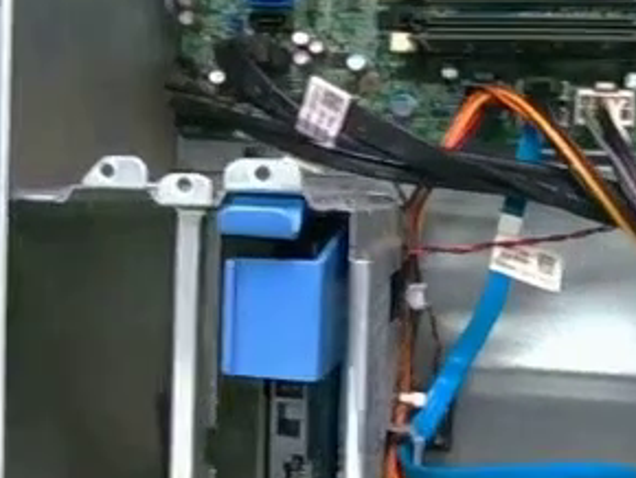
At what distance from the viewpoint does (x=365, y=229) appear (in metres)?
0.212

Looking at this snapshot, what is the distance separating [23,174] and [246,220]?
0.061 metres

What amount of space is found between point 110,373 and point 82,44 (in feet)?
0.363

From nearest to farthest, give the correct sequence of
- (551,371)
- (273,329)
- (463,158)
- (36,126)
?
1. (273,329)
2. (36,126)
3. (463,158)
4. (551,371)

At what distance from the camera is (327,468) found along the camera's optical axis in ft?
0.673

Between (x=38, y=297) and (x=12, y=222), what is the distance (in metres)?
0.048

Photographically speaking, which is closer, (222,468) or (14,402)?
(222,468)

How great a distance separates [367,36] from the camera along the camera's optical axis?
325 mm

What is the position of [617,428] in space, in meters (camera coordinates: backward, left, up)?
(-0.331, -0.115, -0.073)

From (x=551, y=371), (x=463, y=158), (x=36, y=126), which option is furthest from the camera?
(x=551, y=371)

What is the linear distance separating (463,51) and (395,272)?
96 mm

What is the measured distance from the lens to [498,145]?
311 millimetres

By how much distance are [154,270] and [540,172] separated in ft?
0.501

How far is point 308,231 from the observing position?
201 mm

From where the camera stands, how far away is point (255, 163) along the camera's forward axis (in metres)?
0.191

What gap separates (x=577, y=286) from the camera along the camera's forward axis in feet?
1.089

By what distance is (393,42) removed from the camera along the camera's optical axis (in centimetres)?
30.1

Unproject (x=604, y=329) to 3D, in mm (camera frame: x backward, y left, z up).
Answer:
(-331, -110, -35)

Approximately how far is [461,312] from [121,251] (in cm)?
13.1

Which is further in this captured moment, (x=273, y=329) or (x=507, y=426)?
(x=507, y=426)

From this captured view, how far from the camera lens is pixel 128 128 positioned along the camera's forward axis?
0.294 metres

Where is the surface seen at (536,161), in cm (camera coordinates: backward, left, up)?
(-27.5, -7.0, 2.5)

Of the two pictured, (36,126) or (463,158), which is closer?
(36,126)
